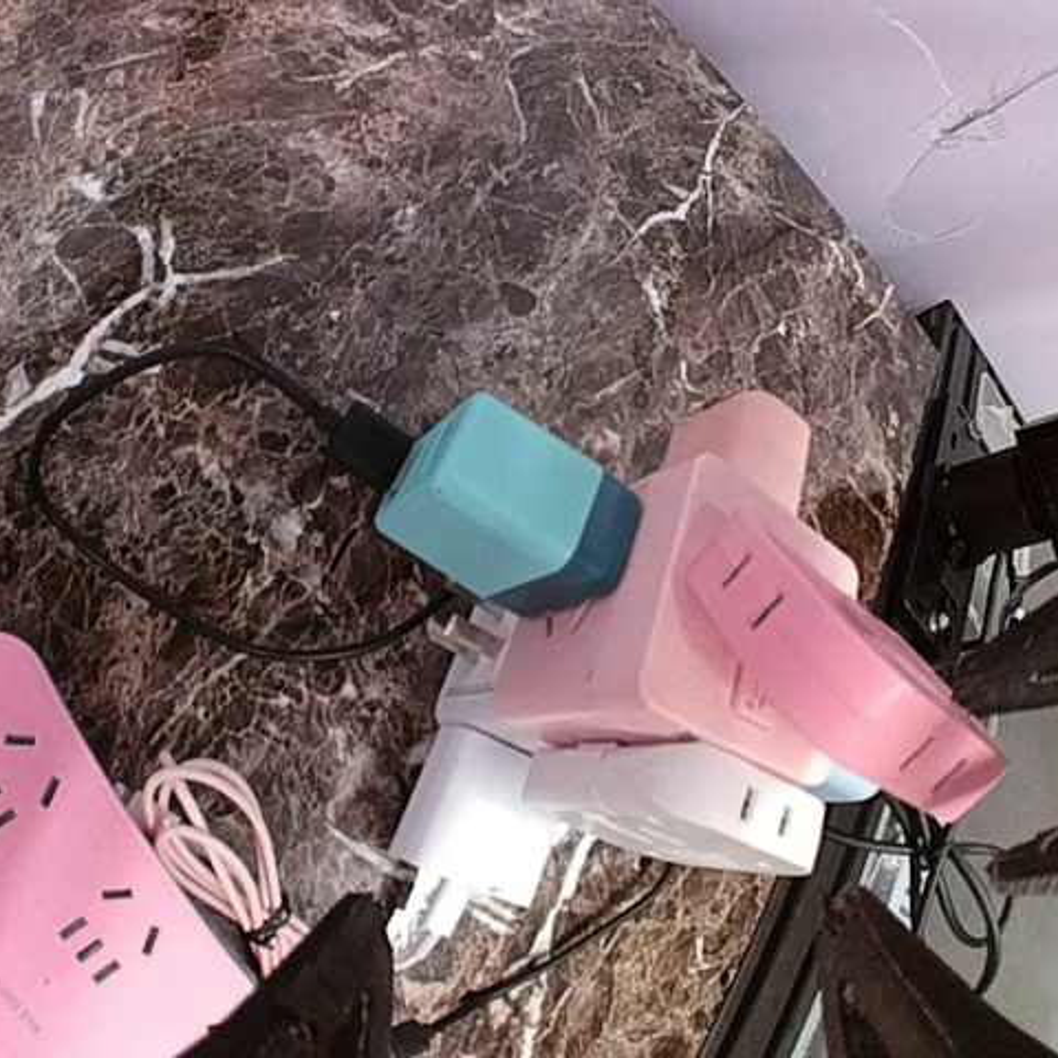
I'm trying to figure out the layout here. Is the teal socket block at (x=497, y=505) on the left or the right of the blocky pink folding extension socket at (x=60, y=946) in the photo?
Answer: right
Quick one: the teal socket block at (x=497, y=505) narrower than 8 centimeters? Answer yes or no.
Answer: yes
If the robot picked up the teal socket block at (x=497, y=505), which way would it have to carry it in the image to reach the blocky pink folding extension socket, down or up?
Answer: down
